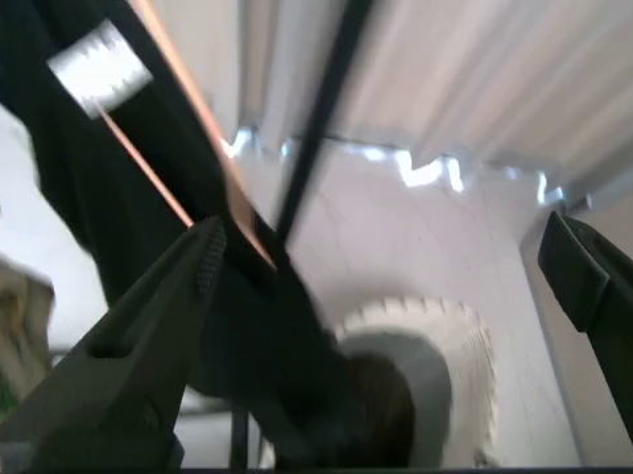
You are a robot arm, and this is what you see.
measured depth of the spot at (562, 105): 1.225 metres.
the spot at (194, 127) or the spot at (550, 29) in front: The spot at (194, 127).
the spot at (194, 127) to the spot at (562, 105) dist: 1.344 metres.
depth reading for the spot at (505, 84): 1.153 metres.
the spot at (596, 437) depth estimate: 1.097 metres.
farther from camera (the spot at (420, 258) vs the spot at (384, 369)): The spot at (420, 258).
